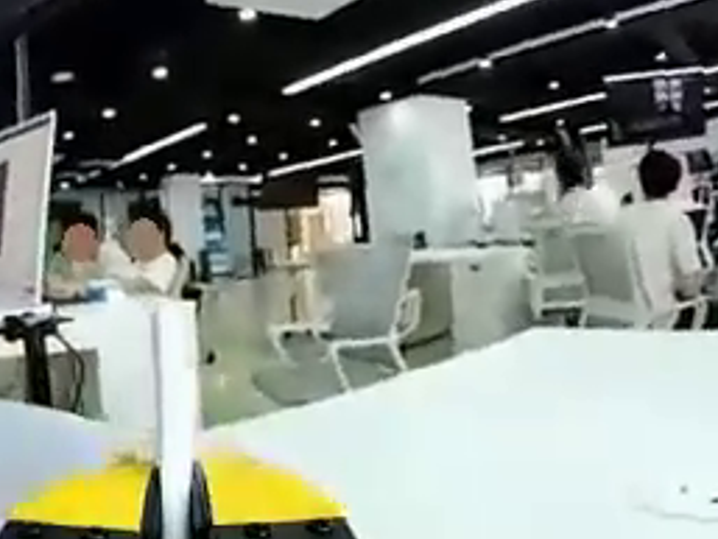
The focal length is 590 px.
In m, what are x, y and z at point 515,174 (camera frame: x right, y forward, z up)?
(1.676, 5.996, 0.927)

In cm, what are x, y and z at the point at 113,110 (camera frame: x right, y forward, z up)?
(-221.2, 489.5, 145.9)

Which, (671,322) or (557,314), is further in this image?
(557,314)

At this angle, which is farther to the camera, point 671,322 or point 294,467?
point 671,322

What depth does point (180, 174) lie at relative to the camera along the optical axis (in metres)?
4.835

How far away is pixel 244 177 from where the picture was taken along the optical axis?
501.8cm

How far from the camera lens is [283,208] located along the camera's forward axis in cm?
494.1

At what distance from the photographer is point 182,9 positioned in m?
3.830

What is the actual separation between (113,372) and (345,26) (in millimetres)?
3669

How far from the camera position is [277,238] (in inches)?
196.72

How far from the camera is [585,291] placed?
249.0cm

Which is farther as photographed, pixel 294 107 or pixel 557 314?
pixel 294 107

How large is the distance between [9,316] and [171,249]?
2.224 meters

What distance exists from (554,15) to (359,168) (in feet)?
7.813

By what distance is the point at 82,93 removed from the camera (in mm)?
4534

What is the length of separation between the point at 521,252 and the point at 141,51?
3.356 metres

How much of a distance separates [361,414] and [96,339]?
1.462m

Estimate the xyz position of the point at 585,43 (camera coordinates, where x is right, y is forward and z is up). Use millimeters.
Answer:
(2447, 5411, 2133)

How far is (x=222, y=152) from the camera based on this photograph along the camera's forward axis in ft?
16.074

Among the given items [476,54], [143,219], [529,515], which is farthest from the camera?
[476,54]

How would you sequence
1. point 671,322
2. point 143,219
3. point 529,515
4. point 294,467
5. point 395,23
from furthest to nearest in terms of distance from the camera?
point 395,23 > point 143,219 > point 671,322 > point 294,467 > point 529,515

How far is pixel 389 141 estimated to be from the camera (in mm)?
5635

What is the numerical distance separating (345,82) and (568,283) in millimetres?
3224
